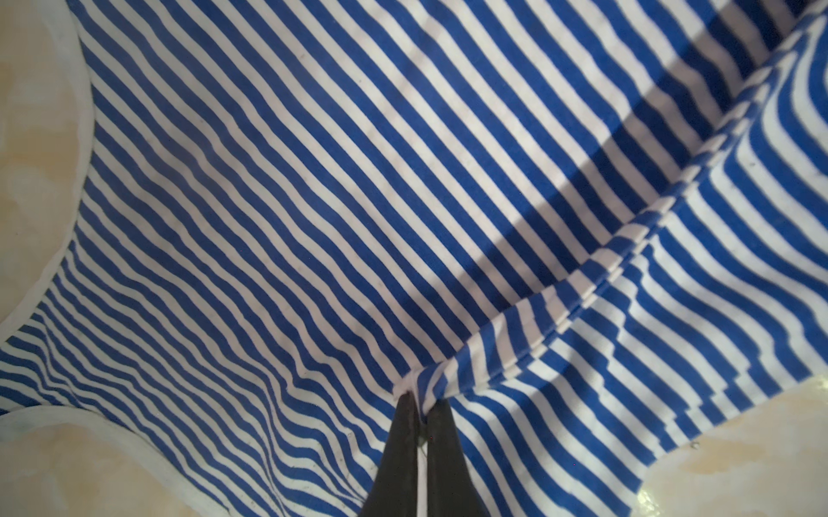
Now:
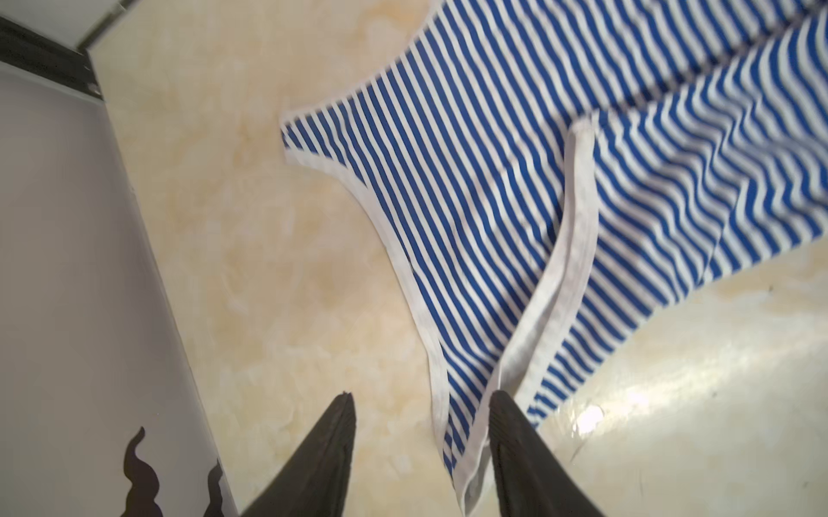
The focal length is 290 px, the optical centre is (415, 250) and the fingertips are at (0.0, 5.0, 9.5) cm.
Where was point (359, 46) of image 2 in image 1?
[16, 220]
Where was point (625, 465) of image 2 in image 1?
out of view
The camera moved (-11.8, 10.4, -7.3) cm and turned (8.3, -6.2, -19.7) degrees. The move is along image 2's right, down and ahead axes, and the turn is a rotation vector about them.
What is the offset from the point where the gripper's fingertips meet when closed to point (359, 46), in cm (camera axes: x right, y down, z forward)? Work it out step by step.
In image 1: (16, 220)
Lens distortion: small
Without the rotation = (16, 220) rotated by (-8.3, 6.2, 19.7) degrees = (126, 154)
Shift in x = 126 - 359 = -233 px
Pixels from centre = 126 - 415 = -289 px
Depth = (focal length * move right - pixels from centre * move ahead) / shift = (290 * (-11.8) - (-289) * (-7.3)) / (-233) = (-3422 - 2109.7) / (-233) = -5531.7 / (-233) = 23.7 cm
Right of the camera ~ -4.6 cm
Down from the camera ~ -15.7 cm
From the fingertips = (right, down, depth) - fingertips = (-4.6, -15.7, 23.7) - (0.0, 5.0, 9.5) = (-4.6, -20.7, 14.2) cm
Between the fingers? no
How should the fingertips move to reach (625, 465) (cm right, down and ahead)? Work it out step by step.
In image 1: out of view, so can't triangulate
Depth by eye ~ 18.2 cm
Right of the camera ~ 13.2 cm
Down from the camera ~ 12.7 cm
From the fingertips = (right, down, depth) - fingertips = (13.2, 12.7, 18.2) - (0.0, 5.0, 9.5) = (13.2, 7.7, 8.7) cm
Between the fingers? no
